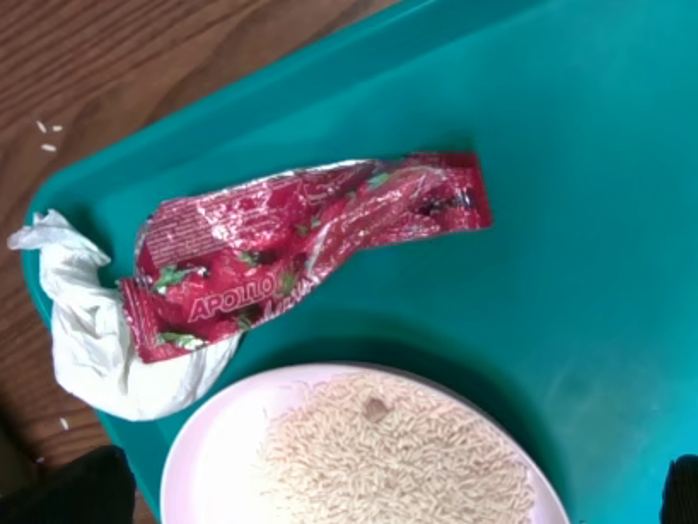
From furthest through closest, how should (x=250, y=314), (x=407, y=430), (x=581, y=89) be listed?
1. (x=407, y=430)
2. (x=250, y=314)
3. (x=581, y=89)

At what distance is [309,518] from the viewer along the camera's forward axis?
0.257 metres

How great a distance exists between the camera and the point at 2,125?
10.10 inches

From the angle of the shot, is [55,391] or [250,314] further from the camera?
[55,391]

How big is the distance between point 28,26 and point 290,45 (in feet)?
0.372

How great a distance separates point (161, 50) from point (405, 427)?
0.178m

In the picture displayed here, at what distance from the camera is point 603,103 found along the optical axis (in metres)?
0.180

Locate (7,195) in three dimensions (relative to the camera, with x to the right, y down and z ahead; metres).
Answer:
(-0.154, -0.030, 0.266)

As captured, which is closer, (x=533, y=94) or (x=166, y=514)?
(x=533, y=94)

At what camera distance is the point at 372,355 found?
23.1 centimetres

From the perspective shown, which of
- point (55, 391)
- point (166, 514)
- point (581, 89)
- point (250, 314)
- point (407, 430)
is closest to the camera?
point (581, 89)

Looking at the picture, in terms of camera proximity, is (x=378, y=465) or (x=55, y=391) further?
(x=55, y=391)

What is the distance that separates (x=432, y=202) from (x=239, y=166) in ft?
0.263

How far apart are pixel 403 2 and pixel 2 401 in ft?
0.924

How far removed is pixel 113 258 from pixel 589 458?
0.220 m

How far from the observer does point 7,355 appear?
0.966 feet

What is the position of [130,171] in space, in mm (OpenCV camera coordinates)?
(-87, -36, 232)

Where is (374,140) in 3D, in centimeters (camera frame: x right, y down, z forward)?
(1.0, -4.5, 20.6)

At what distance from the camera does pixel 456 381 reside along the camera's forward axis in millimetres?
223

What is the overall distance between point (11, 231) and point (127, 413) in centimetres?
10.4

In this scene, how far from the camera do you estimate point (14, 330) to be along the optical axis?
0.946 feet

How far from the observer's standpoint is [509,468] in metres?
0.214

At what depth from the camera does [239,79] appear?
0.202m
